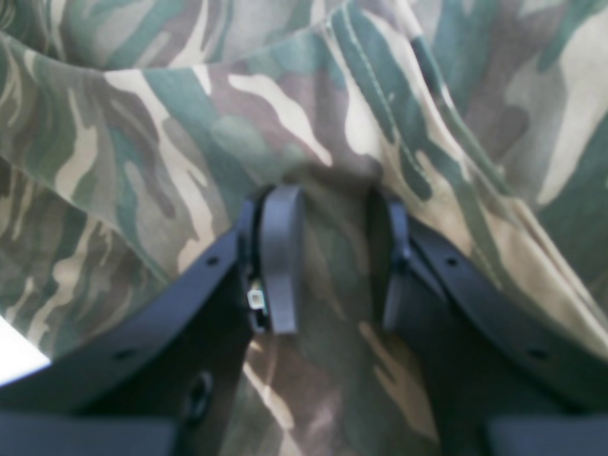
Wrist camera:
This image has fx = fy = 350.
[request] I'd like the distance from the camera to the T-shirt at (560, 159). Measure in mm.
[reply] 90
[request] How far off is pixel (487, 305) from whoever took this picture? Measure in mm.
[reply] 65
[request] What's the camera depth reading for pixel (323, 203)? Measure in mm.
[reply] 114
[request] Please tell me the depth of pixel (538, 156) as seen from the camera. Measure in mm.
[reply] 92
